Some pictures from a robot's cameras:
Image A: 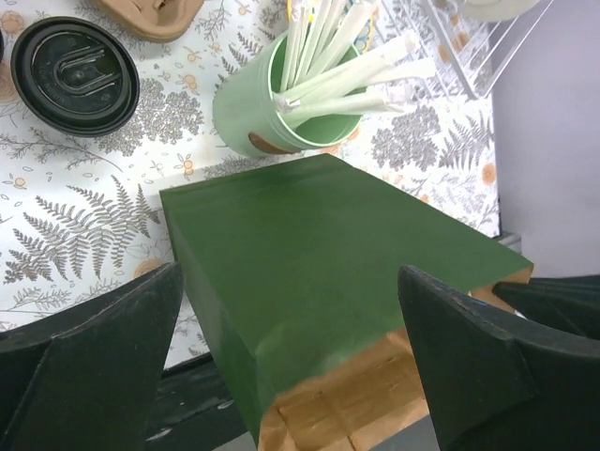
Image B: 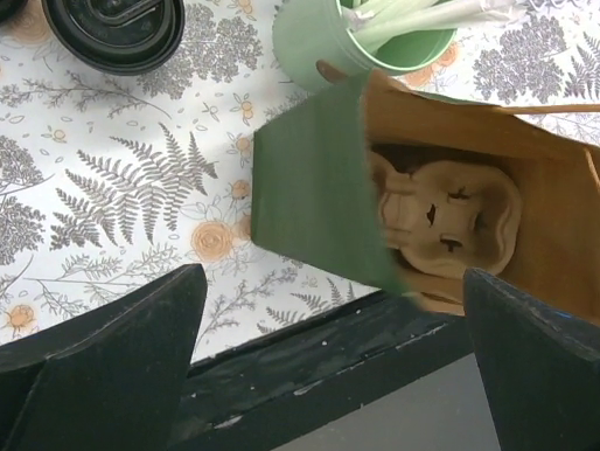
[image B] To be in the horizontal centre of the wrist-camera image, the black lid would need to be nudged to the right.
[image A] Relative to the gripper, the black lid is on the left.
